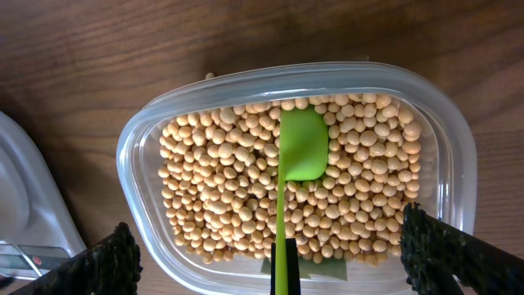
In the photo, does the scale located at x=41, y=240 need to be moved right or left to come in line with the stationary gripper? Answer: right
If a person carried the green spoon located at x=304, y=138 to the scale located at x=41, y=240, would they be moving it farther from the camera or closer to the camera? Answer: farther
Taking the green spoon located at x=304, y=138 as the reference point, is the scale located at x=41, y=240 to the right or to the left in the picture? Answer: left
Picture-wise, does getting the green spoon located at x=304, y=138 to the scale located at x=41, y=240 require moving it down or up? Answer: down
